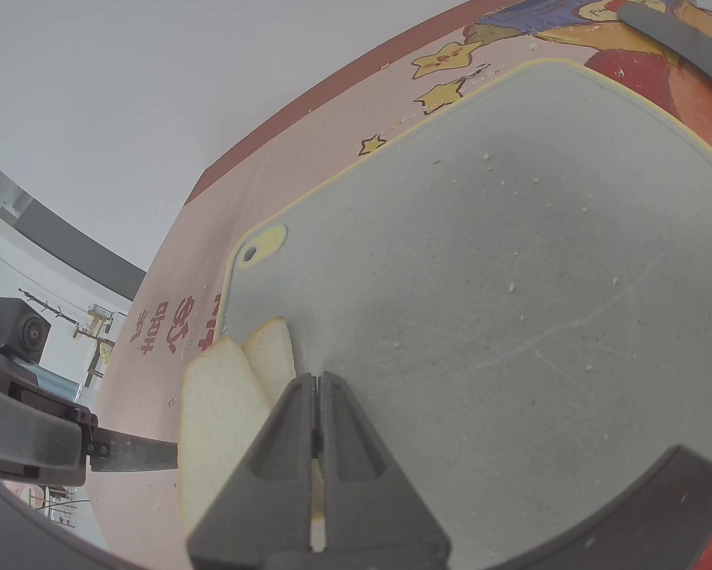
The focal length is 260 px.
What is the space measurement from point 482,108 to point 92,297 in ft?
9.364

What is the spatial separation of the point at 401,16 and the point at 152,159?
0.560 metres

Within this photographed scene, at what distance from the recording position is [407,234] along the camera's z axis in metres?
0.107

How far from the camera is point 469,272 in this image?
8.6 centimetres

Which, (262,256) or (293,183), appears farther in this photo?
(293,183)

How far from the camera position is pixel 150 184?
0.492 m

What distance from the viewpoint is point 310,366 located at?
104mm

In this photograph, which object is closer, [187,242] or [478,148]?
[478,148]

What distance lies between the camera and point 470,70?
138 millimetres

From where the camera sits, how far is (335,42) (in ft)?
0.840

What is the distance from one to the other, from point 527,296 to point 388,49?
322 millimetres

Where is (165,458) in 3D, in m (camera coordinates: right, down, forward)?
(-0.103, 0.104, 0.113)

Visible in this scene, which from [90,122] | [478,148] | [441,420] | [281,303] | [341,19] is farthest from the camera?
[90,122]

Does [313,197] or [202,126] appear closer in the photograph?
[313,197]

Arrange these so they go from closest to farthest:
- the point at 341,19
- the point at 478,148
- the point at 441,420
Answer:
the point at 441,420 < the point at 478,148 < the point at 341,19

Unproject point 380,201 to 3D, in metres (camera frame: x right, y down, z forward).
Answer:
(0.013, -0.041, 0.125)

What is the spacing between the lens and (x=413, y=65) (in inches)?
7.18

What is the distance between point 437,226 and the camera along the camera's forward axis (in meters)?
0.101

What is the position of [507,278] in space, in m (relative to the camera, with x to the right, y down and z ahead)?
(0.048, -0.001, 0.078)

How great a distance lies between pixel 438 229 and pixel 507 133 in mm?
59

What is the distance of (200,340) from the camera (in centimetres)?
16.4

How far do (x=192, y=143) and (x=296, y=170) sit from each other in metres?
0.373

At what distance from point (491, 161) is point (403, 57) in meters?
0.201
